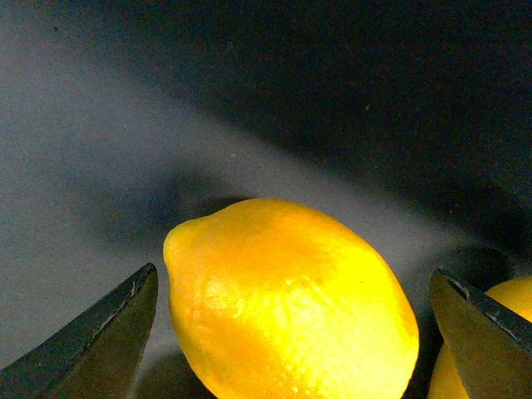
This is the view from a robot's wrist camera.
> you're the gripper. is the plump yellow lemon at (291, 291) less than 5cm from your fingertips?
yes
